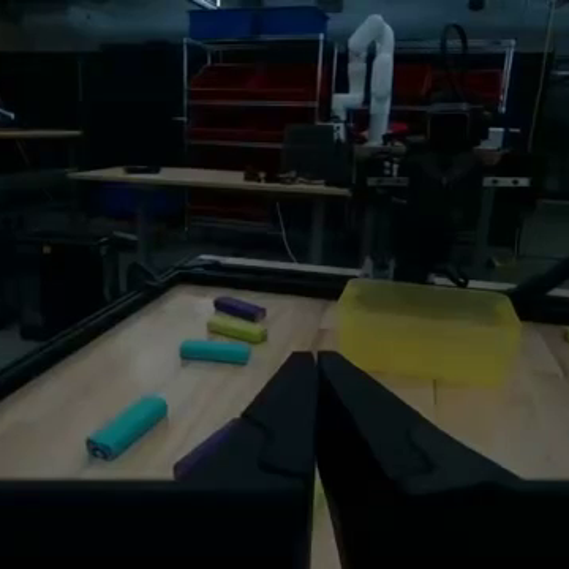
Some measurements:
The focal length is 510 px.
Determine the length of the yellow bin. 0.18 metres.
Can you tell how far the yellow bin is from the camera? 0.52 metres.
